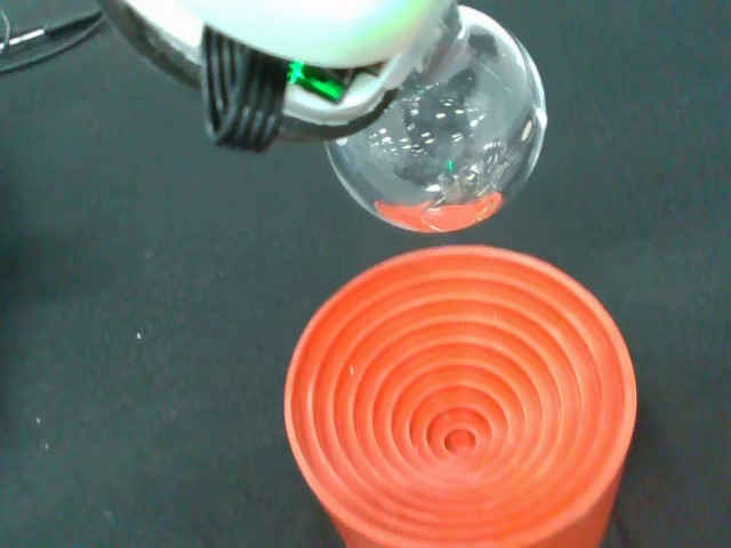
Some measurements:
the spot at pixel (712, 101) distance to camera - 33 centimeters
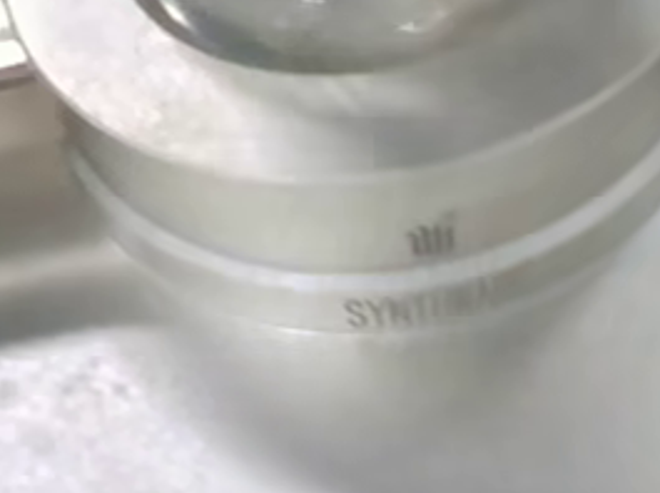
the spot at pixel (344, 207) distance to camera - 14 centimeters
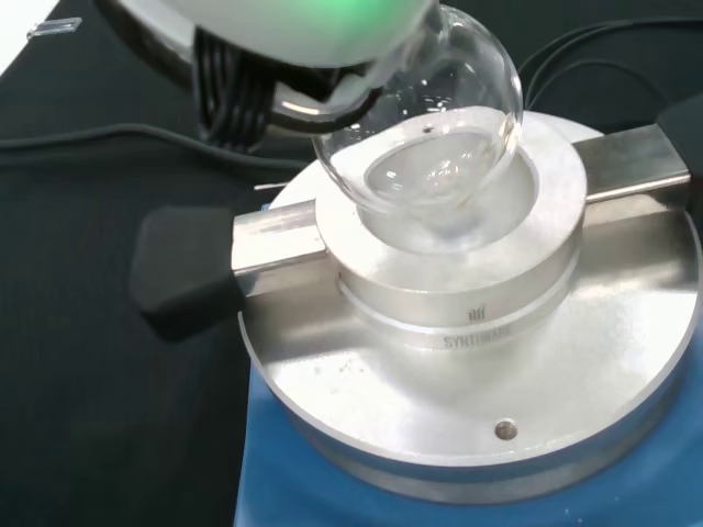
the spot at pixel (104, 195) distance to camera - 41 centimeters
